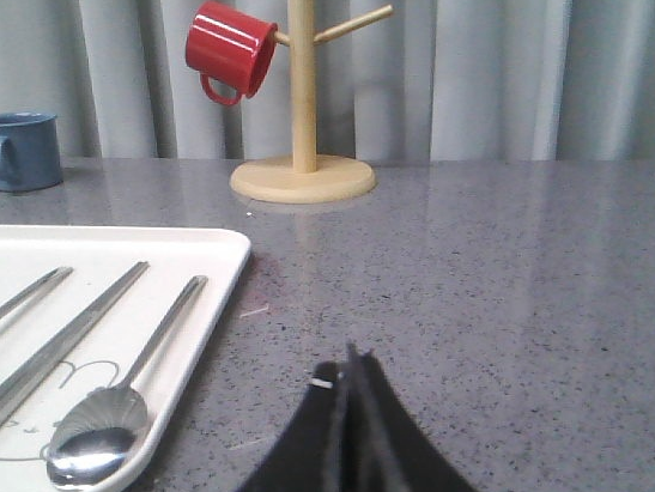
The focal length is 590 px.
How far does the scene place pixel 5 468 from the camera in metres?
0.237

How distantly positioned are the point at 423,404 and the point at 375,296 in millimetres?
111

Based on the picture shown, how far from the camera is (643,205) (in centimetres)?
53.2

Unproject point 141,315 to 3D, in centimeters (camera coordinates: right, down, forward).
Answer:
(-10.9, 4.1, 35.0)

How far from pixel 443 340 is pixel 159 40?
1.658 ft

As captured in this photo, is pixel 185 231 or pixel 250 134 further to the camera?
pixel 250 134

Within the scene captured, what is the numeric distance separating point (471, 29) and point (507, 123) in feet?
0.393

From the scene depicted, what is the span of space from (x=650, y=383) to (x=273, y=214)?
32.9cm

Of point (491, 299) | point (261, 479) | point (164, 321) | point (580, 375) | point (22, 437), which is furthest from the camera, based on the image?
point (491, 299)

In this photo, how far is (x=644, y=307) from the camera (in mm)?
352

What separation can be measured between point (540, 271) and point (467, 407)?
0.551ft

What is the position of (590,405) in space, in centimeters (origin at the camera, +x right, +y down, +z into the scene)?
(11.9, 7.2, 26.7)

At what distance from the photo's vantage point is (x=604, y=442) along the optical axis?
244 mm

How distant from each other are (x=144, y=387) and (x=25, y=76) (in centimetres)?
53.2

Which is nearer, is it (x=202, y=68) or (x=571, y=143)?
(x=202, y=68)

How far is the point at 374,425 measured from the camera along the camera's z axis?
87 millimetres

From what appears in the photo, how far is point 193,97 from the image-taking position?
675mm

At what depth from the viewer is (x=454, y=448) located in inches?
9.56

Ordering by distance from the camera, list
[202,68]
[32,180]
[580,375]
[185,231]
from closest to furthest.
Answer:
[580,375] < [185,231] < [202,68] < [32,180]

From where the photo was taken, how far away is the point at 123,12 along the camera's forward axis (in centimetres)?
63.4

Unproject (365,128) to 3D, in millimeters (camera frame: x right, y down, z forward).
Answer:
(45, -137, 686)

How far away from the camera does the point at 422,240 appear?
46.0 centimetres

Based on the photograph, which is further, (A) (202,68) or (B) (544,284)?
(A) (202,68)
